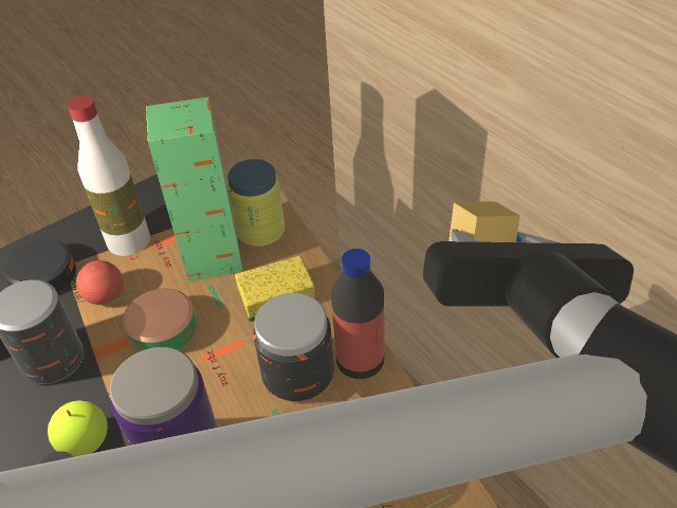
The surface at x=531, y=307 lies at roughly 47.5 cm from the camera.
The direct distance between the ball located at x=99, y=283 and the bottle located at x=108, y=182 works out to 12.6 cm.
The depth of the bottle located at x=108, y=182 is 95.3 cm.
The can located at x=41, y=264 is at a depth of 99.3 cm.
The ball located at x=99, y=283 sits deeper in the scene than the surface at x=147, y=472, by 63.9 cm.
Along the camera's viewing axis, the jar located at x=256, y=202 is 98.1 cm out.
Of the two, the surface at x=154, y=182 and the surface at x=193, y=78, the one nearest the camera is the surface at x=154, y=182.
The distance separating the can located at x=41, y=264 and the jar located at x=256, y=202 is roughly 29.1 cm.
